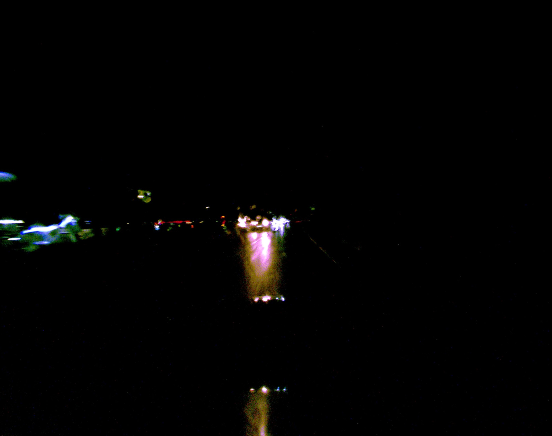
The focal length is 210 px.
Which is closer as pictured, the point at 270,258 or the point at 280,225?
the point at 270,258

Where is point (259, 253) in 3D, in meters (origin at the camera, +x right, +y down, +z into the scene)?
(-0.91, 1.58, 8.99)

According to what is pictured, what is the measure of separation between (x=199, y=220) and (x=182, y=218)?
1102cm

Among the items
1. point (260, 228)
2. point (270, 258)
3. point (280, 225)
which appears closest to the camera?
point (270, 258)

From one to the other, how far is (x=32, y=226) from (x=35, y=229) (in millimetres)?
914

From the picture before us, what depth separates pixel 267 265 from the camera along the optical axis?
6.77 meters

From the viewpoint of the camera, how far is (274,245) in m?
11.2

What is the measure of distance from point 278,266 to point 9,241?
60054mm

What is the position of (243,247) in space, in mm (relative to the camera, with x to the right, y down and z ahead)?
(-1852, 1566, 10677)

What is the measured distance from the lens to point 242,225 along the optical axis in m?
40.4

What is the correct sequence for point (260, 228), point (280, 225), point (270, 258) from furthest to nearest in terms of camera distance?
point (280, 225)
point (260, 228)
point (270, 258)

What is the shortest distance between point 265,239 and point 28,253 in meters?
35.5

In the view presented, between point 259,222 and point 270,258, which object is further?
point 259,222

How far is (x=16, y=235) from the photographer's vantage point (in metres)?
39.7

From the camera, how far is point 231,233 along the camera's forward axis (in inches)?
813

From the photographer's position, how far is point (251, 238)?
606 inches

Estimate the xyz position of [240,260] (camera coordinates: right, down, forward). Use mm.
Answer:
(-1430, 1577, 7606)

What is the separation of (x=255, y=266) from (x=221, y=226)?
16151mm

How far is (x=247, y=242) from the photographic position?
13.0m

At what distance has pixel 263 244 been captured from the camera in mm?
11812

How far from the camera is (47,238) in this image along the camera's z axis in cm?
2283

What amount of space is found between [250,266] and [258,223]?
20.0 meters
